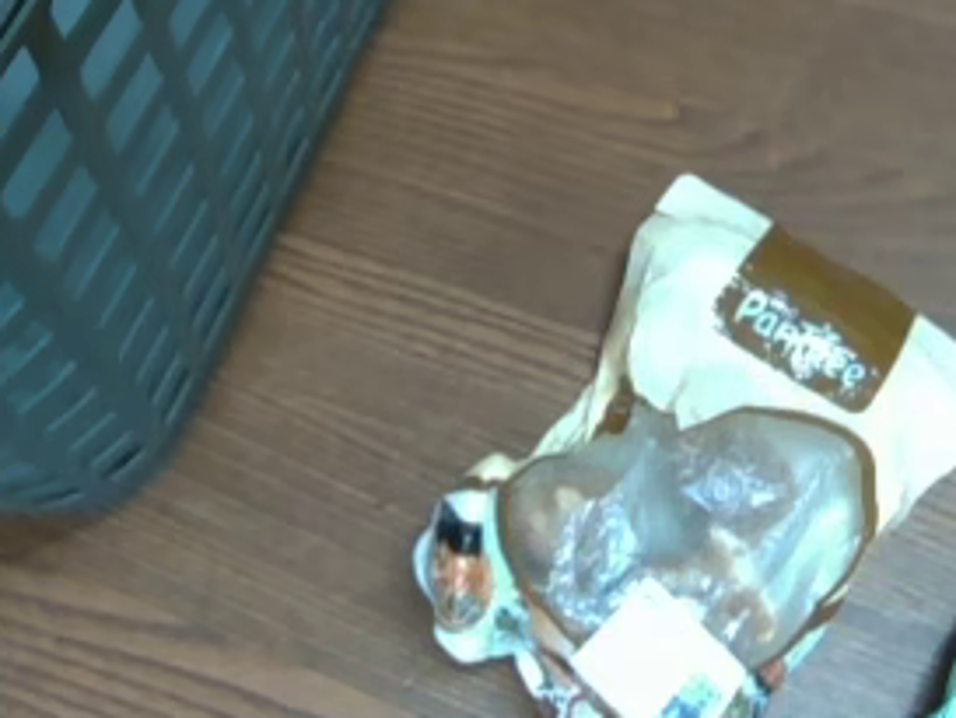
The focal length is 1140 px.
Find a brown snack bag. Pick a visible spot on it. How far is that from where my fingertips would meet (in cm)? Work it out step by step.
Where the fingertips would meet: at (504, 664), depth ≈ 9.5 cm
Brown snack bag: at (639, 558), depth ≈ 38.8 cm
Ahead = object depth - fingertip depth = 38.8 - 9.5 = 29.3 cm
Right of the fingertips ≈ 4.3 cm
Down from the fingertips ≈ 6.7 cm
Total distance = sqrt(ahead^2 + right^2 + down^2) = sqrt(29.3^2 + 4.3^2 + 6.7^2) = 30.4 cm
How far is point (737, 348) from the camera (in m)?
0.43
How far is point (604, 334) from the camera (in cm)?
46.9
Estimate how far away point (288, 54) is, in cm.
40.0
